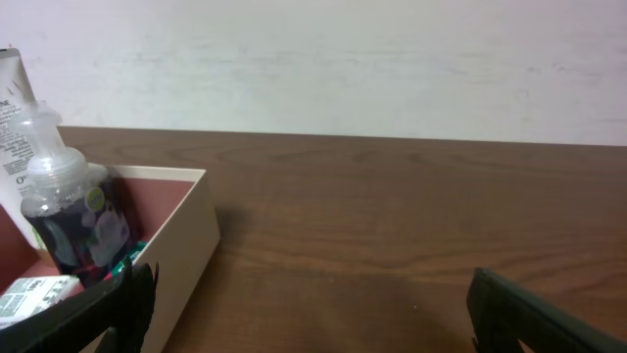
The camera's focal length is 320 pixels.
the white tube @ [16, 91] left/right of gripper: left
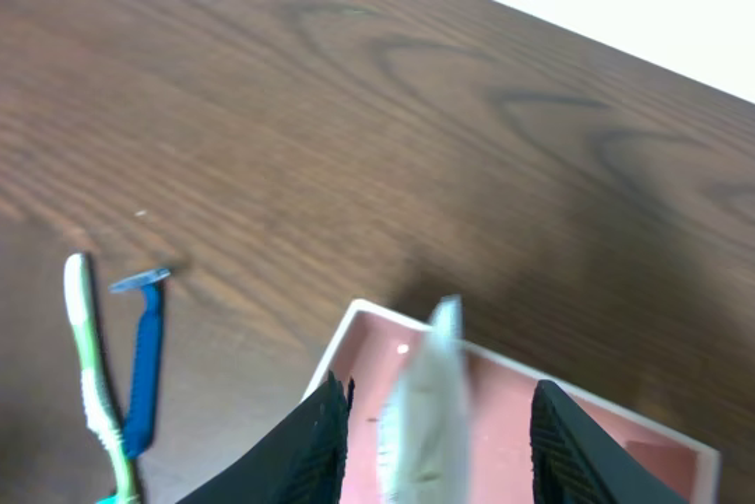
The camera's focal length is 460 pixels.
the green toothbrush @ [102, 424] left/right of gripper: left
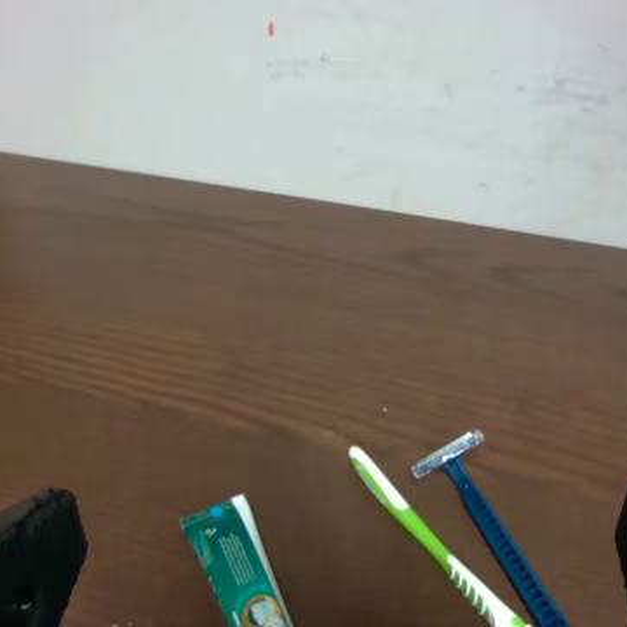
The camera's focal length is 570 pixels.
the green toothpaste tube @ [222, 532] left/right of gripper: left
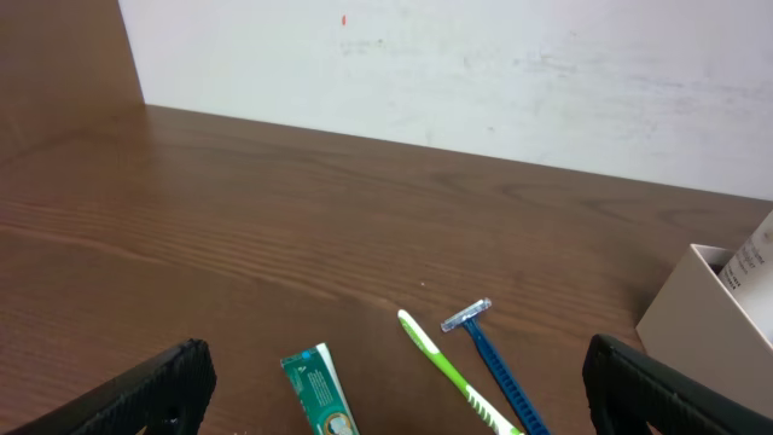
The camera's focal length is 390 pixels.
the green toothbrush @ [489, 415] left/right of gripper: right
